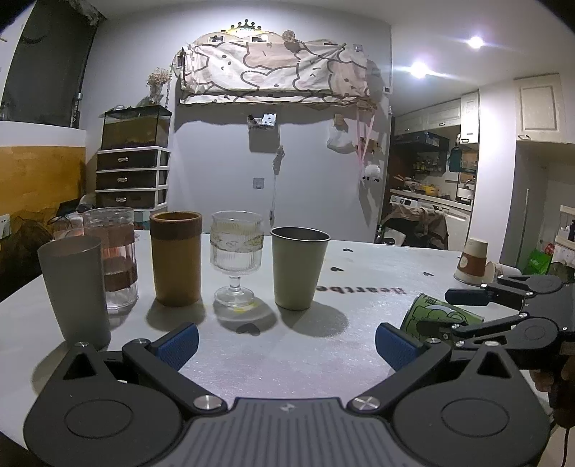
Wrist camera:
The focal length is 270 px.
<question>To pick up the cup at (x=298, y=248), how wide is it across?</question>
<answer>Something like 2.5 in.</answer>
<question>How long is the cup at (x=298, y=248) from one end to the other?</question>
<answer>Probably 4.8 in.</answer>
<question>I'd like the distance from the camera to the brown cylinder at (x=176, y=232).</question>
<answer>I'd say 12.3 in.</answer>
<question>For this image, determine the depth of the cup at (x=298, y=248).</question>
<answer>That's 13.2 in.</answer>
